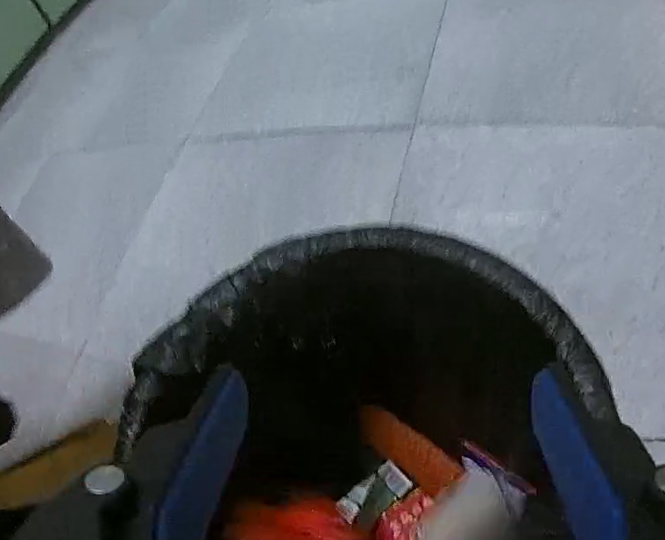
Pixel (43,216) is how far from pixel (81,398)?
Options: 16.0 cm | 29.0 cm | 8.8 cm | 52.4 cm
52.4 cm
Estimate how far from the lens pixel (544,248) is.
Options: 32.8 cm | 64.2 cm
64.2 cm
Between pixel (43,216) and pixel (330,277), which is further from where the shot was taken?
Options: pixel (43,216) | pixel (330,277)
pixel (43,216)
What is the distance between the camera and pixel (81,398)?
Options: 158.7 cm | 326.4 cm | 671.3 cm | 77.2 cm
77.2 cm
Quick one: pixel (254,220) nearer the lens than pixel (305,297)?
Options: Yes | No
No
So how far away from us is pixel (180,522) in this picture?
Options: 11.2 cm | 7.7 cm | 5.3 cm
7.7 cm
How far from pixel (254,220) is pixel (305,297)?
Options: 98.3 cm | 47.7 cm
47.7 cm
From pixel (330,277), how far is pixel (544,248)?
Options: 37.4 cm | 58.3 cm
37.4 cm
